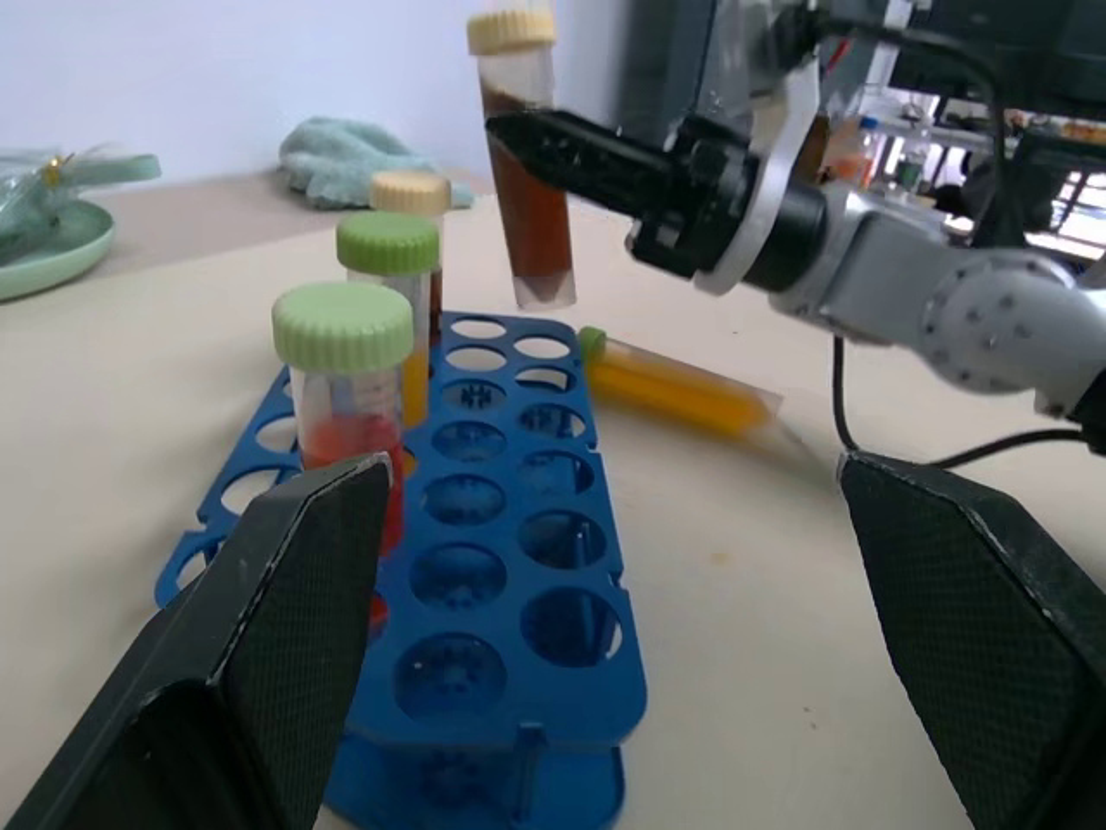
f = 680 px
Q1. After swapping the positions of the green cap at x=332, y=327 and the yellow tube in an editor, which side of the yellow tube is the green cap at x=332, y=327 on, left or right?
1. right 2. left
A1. 1.

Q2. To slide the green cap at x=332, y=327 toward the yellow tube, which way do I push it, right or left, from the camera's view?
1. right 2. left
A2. 1.

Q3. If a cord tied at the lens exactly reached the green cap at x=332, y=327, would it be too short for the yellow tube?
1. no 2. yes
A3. 2.

